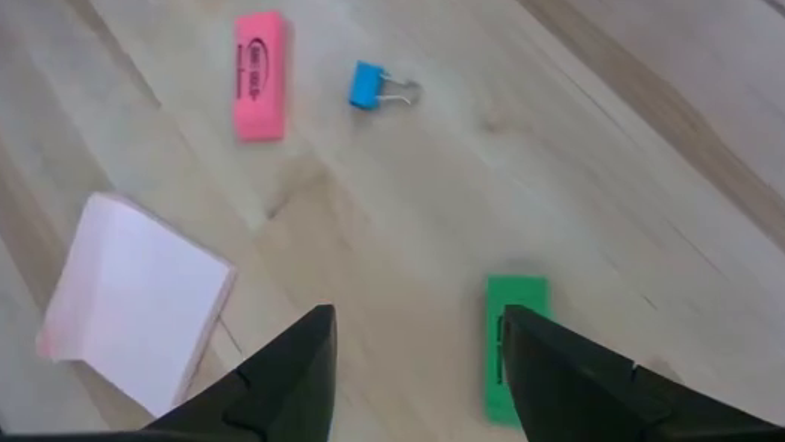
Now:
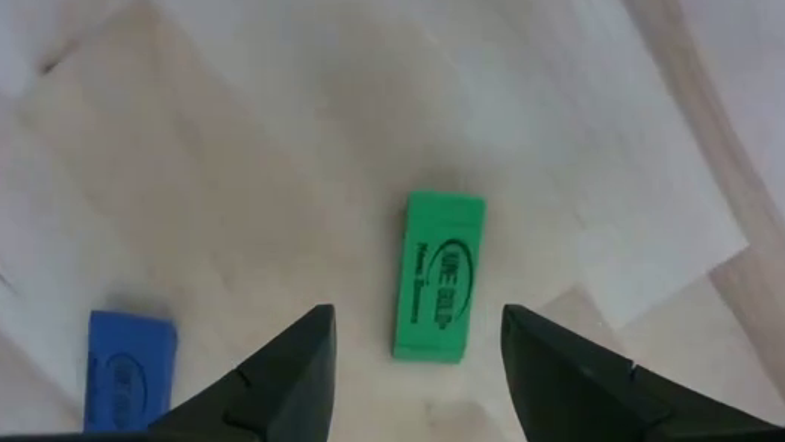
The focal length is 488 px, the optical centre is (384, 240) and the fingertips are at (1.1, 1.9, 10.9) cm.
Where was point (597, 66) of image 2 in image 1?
[633, 170]
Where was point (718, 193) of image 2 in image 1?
out of view
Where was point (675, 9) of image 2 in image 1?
[696, 119]
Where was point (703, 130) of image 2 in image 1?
[753, 208]
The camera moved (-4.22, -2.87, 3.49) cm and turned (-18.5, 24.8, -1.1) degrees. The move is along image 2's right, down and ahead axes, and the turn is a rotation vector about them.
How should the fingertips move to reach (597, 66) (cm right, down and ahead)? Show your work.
Same point in image 1: (633, 170)
Lens distortion: small
Corrected for the turn = (633, 170) rotated by (18.5, -24.8, 1.1) degrees = (416, 15)
Disparity in x = 416 − 597 = -181 px
Pixels from centre = 416 − 384 = 32 px
Depth = (focal length × move right − pixels from centre × move ahead) ÷ disparity = (488 × (-4.22) − 32 × 3.49) ÷ (-181) = (-2059.36 − 111.68) ÷ (-181) = -2171.04 ÷ (-181) = 12.0 cm
Right of the camera = (x − centre x) × depth ÷ focal length = (597 − 384) × 12.0 ÷ 488 = 5.2 cm
Down from the camera = (y − centre y) × depth ÷ focal length = (66 − 240) × 12.0 ÷ 488 = -4.3 cm
Offset = (right, down, depth) − fingertips = (5.2, -4.3, 12.0) − (1.1, 1.9, 10.9) = (4.1, -6.2, 1.1) cm
Between the fingers? no
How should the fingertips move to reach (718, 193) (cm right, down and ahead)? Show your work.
Same point in image 1: out of view, so can't triangulate
Depth by eye ≈ 13.0 cm
Right of the camera = (x − centre x) × depth ÷ focal length = (718 − 384) × 13.0 ÷ 488 = 8.9 cm
Down from the camera = (y − centre y) × depth ÷ focal length = (193 − 240) × 13.0 ÷ 488 = -1.3 cm
Offset = (right, down, depth) − fingertips = (8.9, -1.3, 13.0) − (1.1, 1.9, 10.9) = (7.8, -3.2, 2.1) cm
Between the fingers? no
